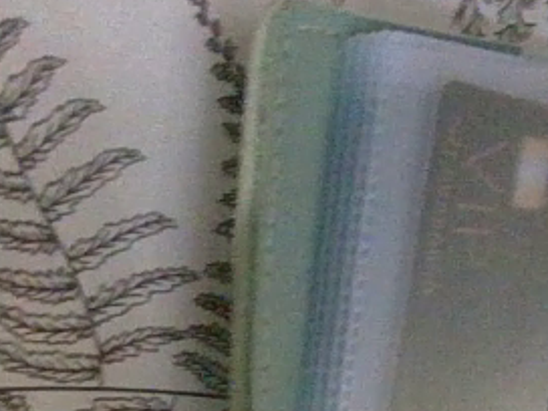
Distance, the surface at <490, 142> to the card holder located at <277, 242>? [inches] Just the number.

1.9

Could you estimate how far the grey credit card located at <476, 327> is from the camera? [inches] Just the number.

5.3

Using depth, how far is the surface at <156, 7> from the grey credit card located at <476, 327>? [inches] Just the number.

3.1

